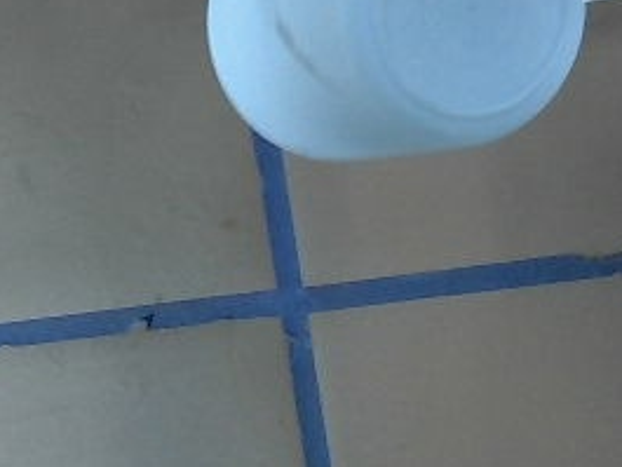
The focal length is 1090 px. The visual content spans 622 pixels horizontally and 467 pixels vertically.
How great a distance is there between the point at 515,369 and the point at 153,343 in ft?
0.446

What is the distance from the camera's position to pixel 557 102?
38.1 centimetres

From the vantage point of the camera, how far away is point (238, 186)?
0.401 m

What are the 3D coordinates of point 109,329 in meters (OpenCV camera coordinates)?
(-0.078, 0.037, 0.418)

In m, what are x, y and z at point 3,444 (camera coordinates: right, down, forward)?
(-0.123, 0.085, 0.434)

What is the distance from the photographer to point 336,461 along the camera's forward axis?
41.8 centimetres

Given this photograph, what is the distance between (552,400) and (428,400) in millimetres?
45

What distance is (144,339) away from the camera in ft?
1.369

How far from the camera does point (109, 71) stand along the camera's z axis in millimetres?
398

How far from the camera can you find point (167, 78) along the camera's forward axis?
0.396 meters

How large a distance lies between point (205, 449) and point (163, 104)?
13.4 cm

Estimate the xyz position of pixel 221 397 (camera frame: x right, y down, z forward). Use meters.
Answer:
(-0.034, 0.063, 0.418)

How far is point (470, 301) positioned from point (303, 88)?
0.168 metres

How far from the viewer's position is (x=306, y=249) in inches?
15.85

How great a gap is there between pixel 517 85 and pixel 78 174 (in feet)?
0.714

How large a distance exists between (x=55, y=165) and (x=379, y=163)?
12.1 cm

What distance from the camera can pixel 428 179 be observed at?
0.392 m

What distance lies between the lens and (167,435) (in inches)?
16.70
